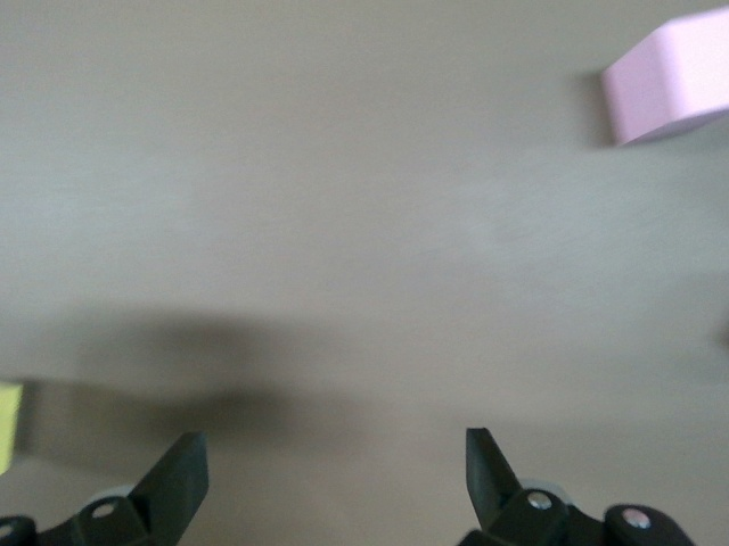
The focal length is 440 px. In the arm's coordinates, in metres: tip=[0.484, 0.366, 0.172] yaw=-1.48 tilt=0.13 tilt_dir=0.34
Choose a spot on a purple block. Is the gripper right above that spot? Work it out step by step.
Purple block: at (666, 88)
Spot straight below the gripper: (358, 355)
Gap right in the picture ≈ 0.202 m
Gap up in the picture ≈ 0.179 m
Picture right, in the arm's axes = (cos(yaw), sin(yaw)) = (cos(-1.48), sin(-1.48)) = (0.091, -0.996)
Picture up, in the arm's axes = (-sin(yaw), cos(yaw)) = (0.996, 0.091)
Move = gap right × picture right + gap up × picture up = 0.202 × (0.091, -0.996) + 0.179 × (0.996, 0.091) = (0.197, -0.185) m
New position = tip + move = (0.484, 0.366) + (0.197, -0.185) = (0.681, 0.181) m
Length of the move = √(0.197² + (-0.185)²) = 0.270 m
Lined up (within 0.02 m)? 0.270 ≥ 0.02, so no
